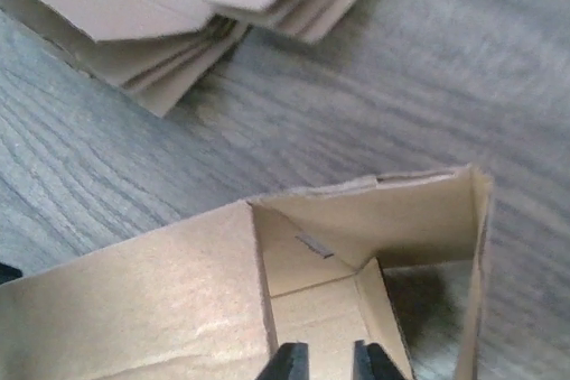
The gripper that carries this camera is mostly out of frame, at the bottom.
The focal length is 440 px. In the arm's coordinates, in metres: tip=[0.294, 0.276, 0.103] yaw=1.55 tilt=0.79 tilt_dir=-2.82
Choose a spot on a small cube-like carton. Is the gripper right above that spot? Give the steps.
Small cube-like carton: at (114, 357)
Going straight down, the gripper lands at: (329, 368)
Error right in the picture ≈ -0.057 m
Error up in the picture ≈ 0.002 m
Picture right, in the arm's axes = (cos(yaw), sin(yaw)) = (cos(1.55), sin(1.55)) = (0.021, 1.000)
Picture up, in the arm's axes = (-sin(yaw), cos(yaw)) = (-1.000, 0.021)
Move = error right × picture right + error up × picture up = -0.057 × (0.021, 1.000) + 0.002 × (-1.000, 0.021) = (-0.003, -0.057) m
Goal = tip + move = (0.294, 0.276) + (-0.003, -0.057) = (0.291, 0.219) m
Distance to move = √((-0.003)² + (-0.057)²) = 0.057 m
Lined up (within 0.02 m)? 0.057 ≥ 0.02, so no
